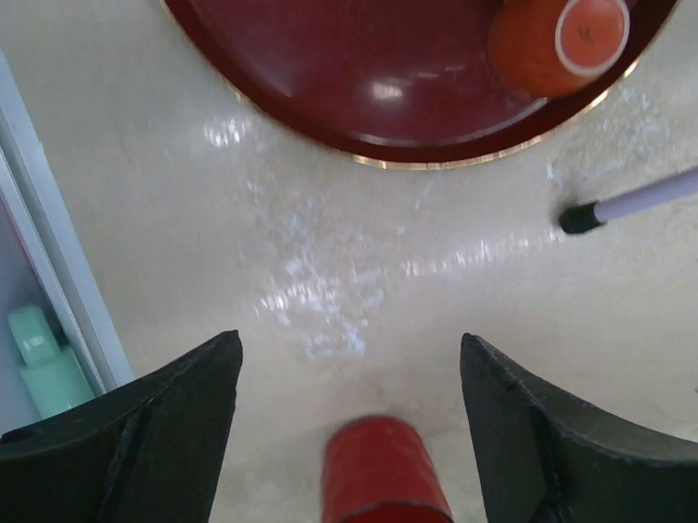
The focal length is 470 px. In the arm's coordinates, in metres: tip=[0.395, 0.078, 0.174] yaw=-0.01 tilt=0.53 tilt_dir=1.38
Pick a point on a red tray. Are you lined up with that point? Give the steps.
Red tray: pixel (363, 70)
Spot straight below the gripper: (334, 223)
Gap right in the picture ≈ 0.018 m
Gap up in the picture ≈ 0.091 m
Picture right, in the arm's axes = (cos(yaw), sin(yaw)) = (cos(-0.01), sin(-0.01)) = (1.000, -0.010)
Picture up, in the arm's axes = (-sin(yaw), cos(yaw)) = (0.010, 1.000)
Move = gap right × picture right + gap up × picture up = 0.018 × (1.000, -0.010) + 0.091 × (0.010, 1.000) = (0.019, 0.091) m
New position = tip + move = (0.395, 0.078) + (0.019, 0.091) = (0.414, 0.169) m
Length of the move = √(0.019² + 0.091²) = 0.093 m
Lined up (within 0.02 m)? 0.093 ≥ 0.02, so no
